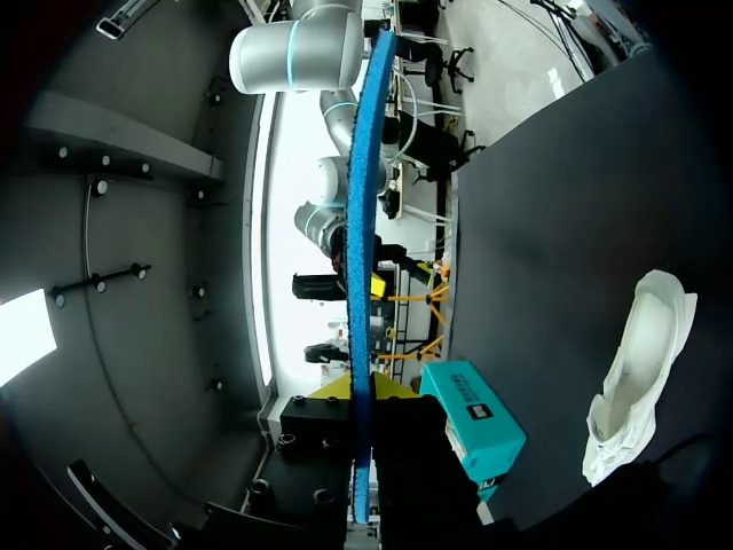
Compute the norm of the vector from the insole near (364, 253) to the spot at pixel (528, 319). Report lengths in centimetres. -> About 52.2 centimetres, straight-line.
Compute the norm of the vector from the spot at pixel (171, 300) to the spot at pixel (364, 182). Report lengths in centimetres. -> About 312.6 centimetres, straight-line.
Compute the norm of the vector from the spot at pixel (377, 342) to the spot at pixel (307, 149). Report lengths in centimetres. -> About 271.2 centimetres, straight-line.
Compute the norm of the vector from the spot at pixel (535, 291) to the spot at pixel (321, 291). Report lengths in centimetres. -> About 209.6 centimetres, straight-line.
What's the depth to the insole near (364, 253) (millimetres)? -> It's about 70 millimetres away.
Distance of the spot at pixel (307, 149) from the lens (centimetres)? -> Roughly 289.5 centimetres from the viewpoint.
